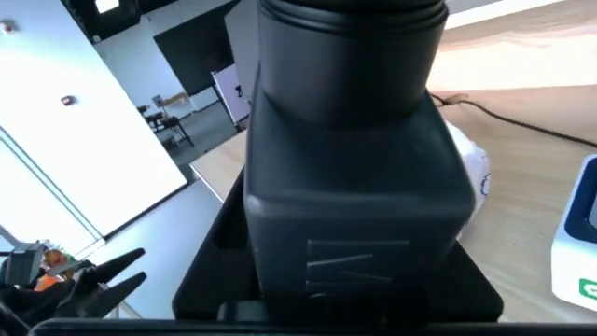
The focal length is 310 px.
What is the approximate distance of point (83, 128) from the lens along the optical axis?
11.423ft

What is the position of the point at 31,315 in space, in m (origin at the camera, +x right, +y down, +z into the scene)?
(-0.318, 0.178, 0.362)

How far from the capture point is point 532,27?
0.42m

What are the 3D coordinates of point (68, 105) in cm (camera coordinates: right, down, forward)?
(-258.2, -69.0, 341.1)

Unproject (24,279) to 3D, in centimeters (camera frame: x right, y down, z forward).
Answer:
(-32.9, 13.6, 36.4)

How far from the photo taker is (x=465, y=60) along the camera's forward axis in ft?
1.77

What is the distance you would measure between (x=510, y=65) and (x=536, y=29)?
70 millimetres

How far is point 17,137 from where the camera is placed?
3216mm

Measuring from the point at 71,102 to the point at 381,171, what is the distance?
4305 mm

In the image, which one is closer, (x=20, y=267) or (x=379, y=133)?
(x=379, y=133)

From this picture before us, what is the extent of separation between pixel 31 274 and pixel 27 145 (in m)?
3.90

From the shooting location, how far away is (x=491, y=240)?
31.3 cm

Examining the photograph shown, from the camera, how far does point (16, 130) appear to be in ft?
10.52

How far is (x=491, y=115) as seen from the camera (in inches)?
19.28

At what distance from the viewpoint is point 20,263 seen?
36.4 centimetres

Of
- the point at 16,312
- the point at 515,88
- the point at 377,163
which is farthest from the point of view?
the point at 515,88

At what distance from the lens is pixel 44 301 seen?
0.37 meters

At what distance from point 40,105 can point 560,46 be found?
14.111 ft

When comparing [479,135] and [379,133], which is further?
[479,135]

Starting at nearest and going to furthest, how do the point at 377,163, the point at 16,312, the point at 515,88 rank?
the point at 377,163
the point at 16,312
the point at 515,88
